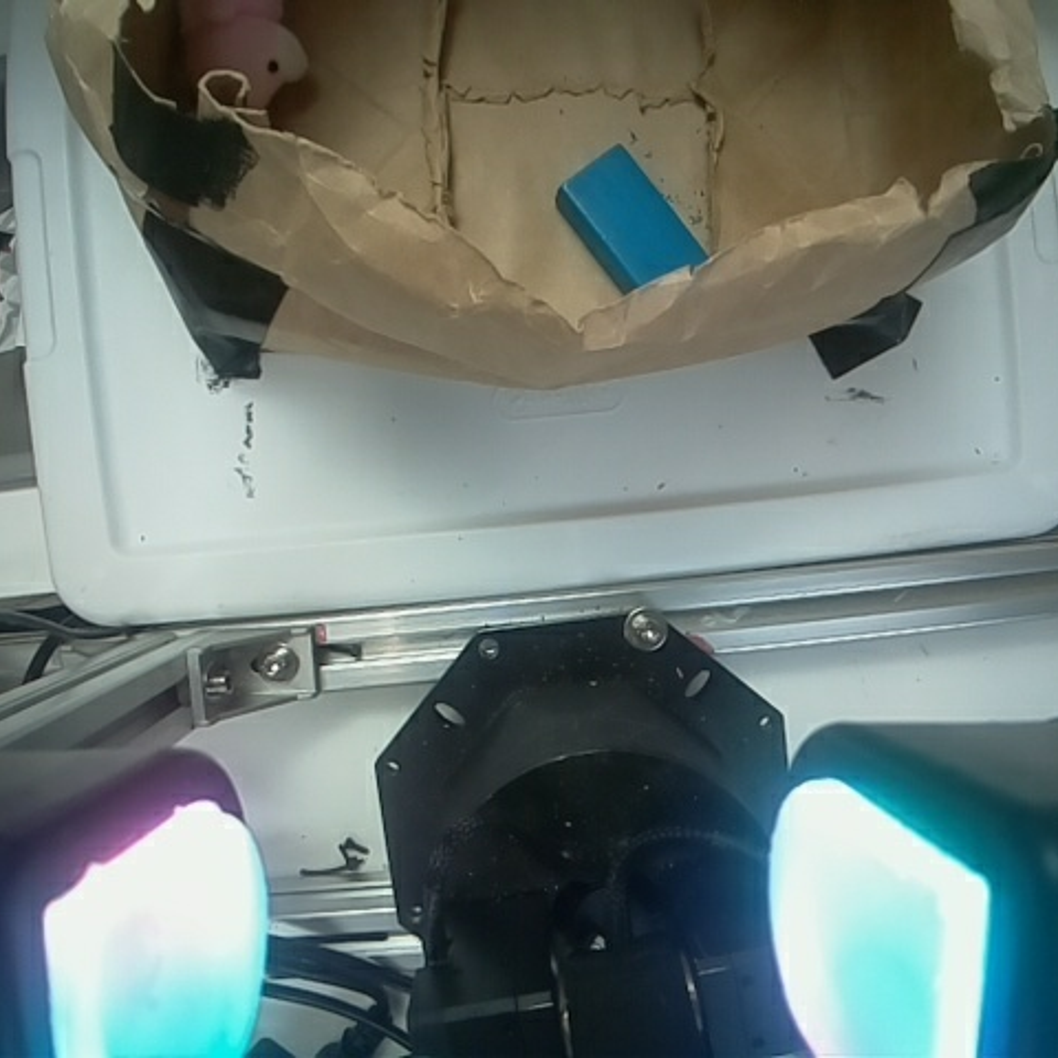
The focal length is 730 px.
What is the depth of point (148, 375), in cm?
28.8
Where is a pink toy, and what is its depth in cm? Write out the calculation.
Pixel: (241, 45)
Endpoints: (186, 55), (305, 55)
Size in pixels = 305 - 186 = 119 px
Physical size ~ 4.3 cm
Distance from the camera = focal length * physical size / size in pixels = 730 * 4.3 / 119 = 26.4 cm
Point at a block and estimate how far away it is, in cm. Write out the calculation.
Pixel: (633, 217)
Endpoints: (591, 254), (665, 198)
Size in pixels = sqrt((665 - 591)**2 + (254 - 198)**2) = 93 px
Physical size ~ 3.4 cm
Distance from the camera = focal length * physical size / size in pixels = 730 * 3.4 / 93 = 26.7 cm
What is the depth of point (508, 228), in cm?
28.2
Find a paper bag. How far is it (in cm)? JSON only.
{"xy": [373, 245], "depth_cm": 15.4}
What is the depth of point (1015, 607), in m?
0.267
